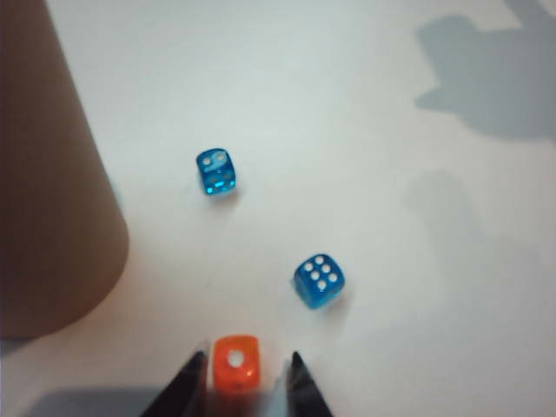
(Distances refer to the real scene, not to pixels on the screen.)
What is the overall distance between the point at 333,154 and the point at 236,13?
10.3 centimetres

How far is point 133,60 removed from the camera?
0.592 feet

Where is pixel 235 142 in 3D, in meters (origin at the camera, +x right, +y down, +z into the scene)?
(-0.020, -0.027, 0.156)

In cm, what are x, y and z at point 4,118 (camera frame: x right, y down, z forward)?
(-4.4, -1.4, 6.2)

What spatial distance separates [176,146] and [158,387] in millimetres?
87

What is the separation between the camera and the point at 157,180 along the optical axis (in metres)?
0.14

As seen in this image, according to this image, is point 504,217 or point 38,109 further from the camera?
point 504,217

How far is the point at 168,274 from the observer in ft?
0.41

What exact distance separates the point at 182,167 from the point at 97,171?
50 millimetres

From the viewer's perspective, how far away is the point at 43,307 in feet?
0.33

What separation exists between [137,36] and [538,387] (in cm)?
21.0

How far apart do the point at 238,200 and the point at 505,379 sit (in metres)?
0.10

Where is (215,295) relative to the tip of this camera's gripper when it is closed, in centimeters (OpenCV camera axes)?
(-1.2, -1.1, 2.7)

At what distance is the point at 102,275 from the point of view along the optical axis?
11.4 centimetres

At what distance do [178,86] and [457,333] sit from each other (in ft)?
0.47

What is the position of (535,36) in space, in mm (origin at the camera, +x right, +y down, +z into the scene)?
(127, -88, 201)

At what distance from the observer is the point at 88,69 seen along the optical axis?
17.6 cm

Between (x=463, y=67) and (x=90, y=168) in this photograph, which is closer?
(x=90, y=168)

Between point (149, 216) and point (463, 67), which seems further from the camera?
point (463, 67)

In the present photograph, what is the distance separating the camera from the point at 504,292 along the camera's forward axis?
0.411ft

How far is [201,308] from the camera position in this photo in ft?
0.39

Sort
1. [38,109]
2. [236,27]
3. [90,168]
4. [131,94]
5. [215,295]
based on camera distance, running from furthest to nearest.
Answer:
[236,27], [131,94], [215,295], [90,168], [38,109]

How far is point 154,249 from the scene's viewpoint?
130mm

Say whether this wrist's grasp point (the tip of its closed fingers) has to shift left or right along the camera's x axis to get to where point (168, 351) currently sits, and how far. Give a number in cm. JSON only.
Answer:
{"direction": "left", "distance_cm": 2.4}

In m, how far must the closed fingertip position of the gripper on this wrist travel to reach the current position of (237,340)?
0.01

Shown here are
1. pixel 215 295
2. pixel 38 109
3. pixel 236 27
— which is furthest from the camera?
pixel 236 27

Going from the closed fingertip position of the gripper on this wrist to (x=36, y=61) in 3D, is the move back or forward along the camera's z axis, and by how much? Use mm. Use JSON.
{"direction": "back", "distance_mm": 29}
